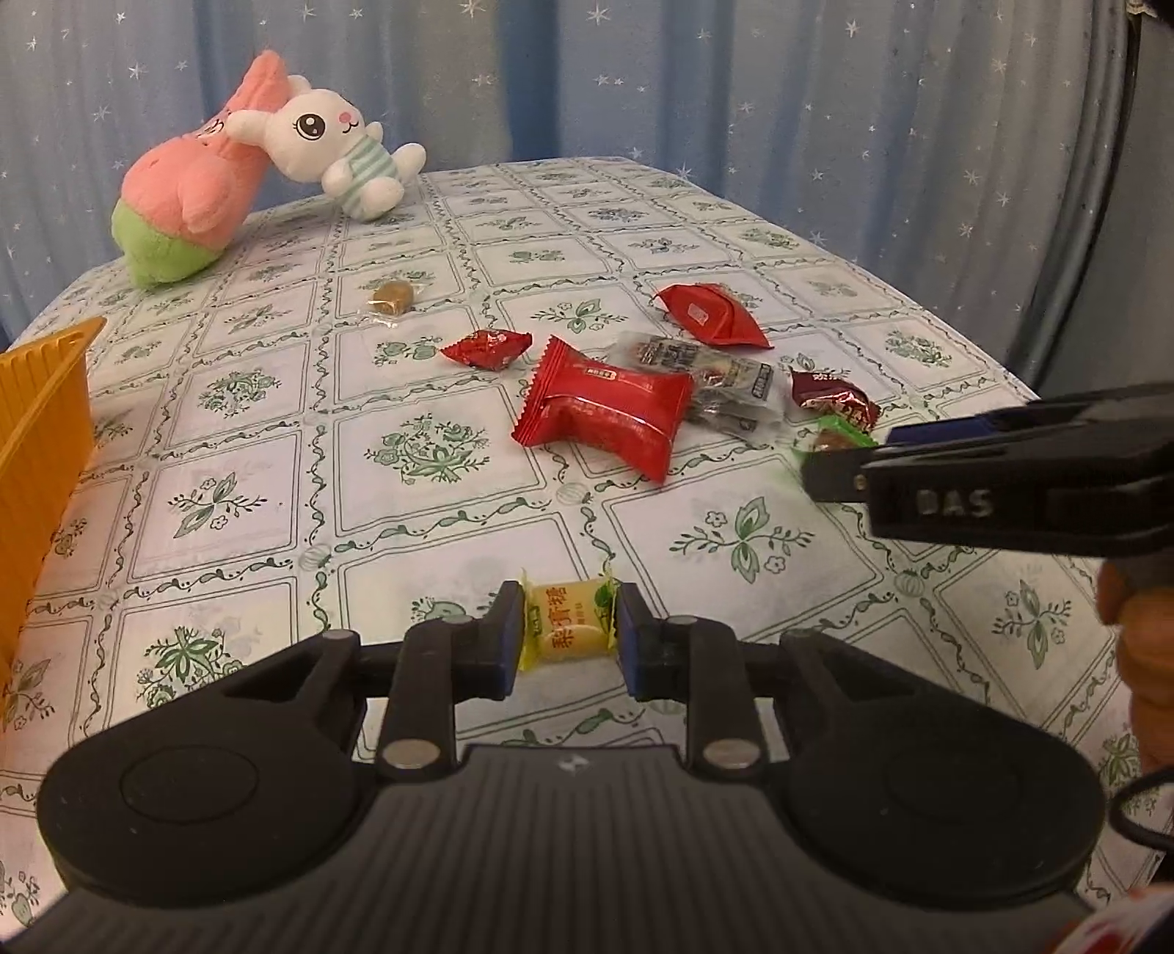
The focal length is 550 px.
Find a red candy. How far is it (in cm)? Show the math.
Pixel: (580, 398)
Opposite edges: (529, 388), (676, 430)
Apparent size = √((676 − 529)² + (430 − 388)²) = 153 px
Actual size ≈ 6.2 cm
Depth = focal length × actual size / apparent size = 550 × 6.2 / 153 = 22.3 cm
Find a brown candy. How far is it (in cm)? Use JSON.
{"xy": [393, 296], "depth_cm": 31.6}
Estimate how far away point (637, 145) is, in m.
0.720
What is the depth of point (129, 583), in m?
0.170
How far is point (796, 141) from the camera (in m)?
0.714
